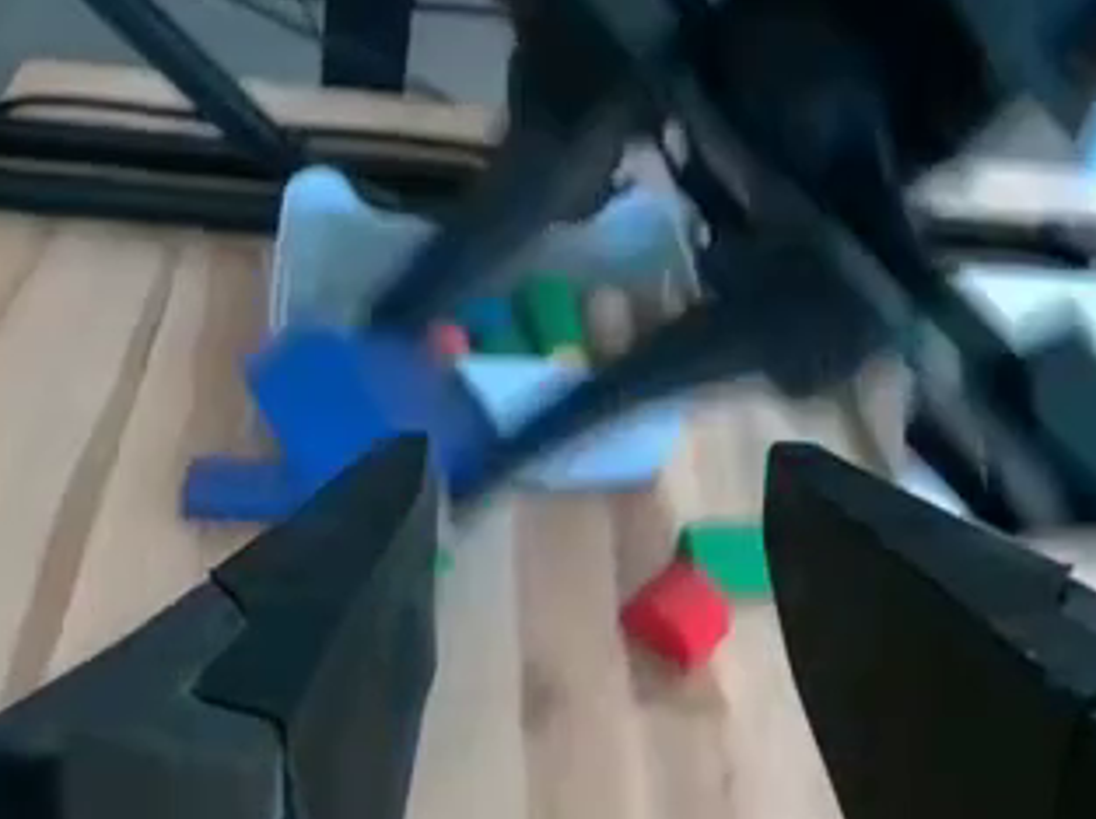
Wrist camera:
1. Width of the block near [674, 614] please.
Roughly 0.037 meters.
